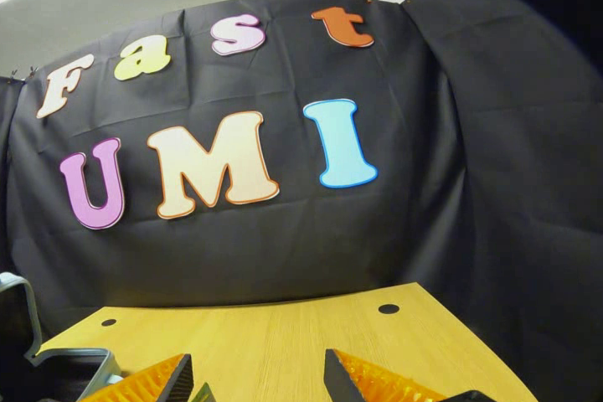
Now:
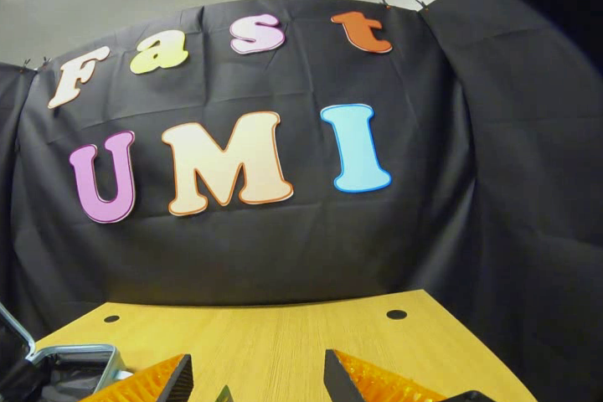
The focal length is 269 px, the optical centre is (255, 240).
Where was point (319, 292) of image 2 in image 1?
[310, 289]
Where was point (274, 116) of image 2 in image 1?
[257, 116]
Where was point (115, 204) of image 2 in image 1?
[105, 210]
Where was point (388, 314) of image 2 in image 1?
[380, 309]
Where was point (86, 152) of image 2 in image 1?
[75, 160]
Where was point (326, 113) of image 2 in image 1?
[308, 110]
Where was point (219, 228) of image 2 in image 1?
[208, 229]
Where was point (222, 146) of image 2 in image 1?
[207, 148]
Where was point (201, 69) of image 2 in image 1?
[184, 73]
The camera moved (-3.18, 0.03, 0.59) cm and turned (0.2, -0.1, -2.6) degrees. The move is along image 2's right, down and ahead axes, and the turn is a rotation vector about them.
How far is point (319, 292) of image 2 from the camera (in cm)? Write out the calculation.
Match in image 1: (310, 289)
Lens distortion: too large to triangulate
Depth by eye: about 77.0 cm
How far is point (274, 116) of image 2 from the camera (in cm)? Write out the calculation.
Match in image 1: (257, 116)
Lens distortion: too large to triangulate
Depth by eye: about 75.2 cm
